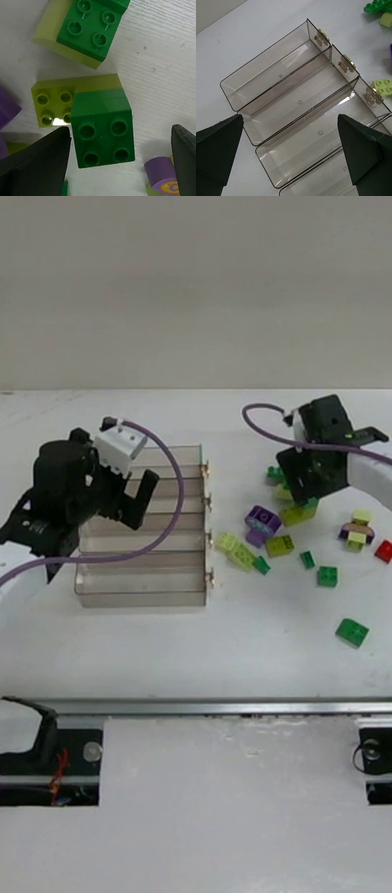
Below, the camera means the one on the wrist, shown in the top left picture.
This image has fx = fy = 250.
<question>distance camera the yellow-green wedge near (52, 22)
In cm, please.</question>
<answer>Approximately 16.2 cm.</answer>
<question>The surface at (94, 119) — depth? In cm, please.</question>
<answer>Approximately 12.9 cm.</answer>
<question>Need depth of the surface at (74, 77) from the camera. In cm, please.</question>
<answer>Approximately 19.8 cm.</answer>
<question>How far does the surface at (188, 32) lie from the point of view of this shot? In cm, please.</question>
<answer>Approximately 18.7 cm.</answer>
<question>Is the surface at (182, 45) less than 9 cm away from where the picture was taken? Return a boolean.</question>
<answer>False</answer>
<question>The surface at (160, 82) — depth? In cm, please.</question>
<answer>Approximately 20.1 cm.</answer>
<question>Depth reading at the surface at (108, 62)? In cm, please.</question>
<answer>Approximately 19.5 cm.</answer>
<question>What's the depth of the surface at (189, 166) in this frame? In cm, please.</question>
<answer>Approximately 9.9 cm.</answer>
